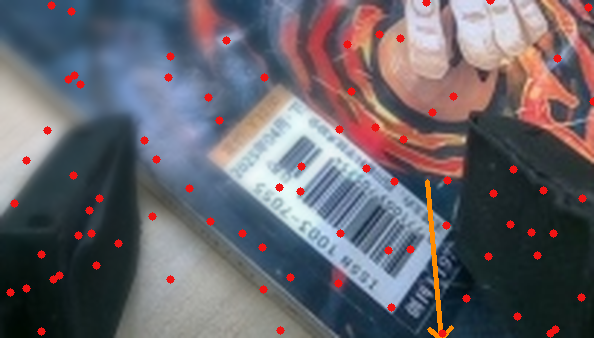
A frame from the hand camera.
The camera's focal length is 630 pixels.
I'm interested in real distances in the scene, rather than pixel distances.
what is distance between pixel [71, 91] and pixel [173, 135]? Around 1.7 cm.
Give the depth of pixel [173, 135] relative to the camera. Around 9.7 cm.
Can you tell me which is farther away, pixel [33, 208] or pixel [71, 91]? Pixel [71, 91].
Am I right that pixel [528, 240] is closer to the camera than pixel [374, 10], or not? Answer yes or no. Yes.
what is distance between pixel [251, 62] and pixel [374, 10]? Around 3.2 cm.
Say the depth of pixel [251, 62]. Around 10.8 cm.
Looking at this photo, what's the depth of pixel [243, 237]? Around 9.4 cm.
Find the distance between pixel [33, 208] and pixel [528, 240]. Around 6.1 cm.
